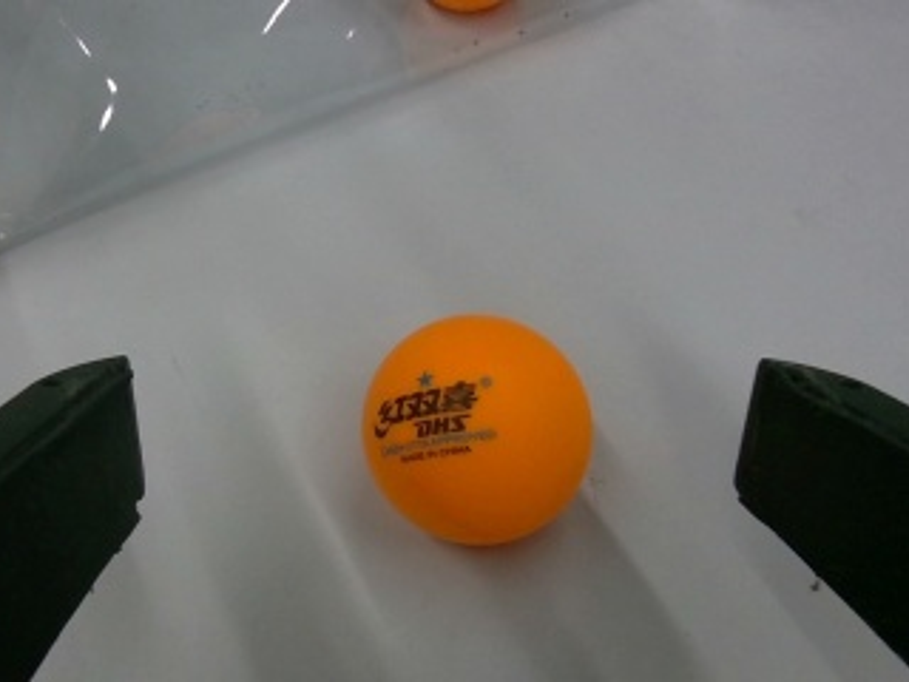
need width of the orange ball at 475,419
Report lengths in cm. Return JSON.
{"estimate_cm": 3.7}
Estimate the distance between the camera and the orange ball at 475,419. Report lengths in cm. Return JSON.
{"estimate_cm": 9.2}
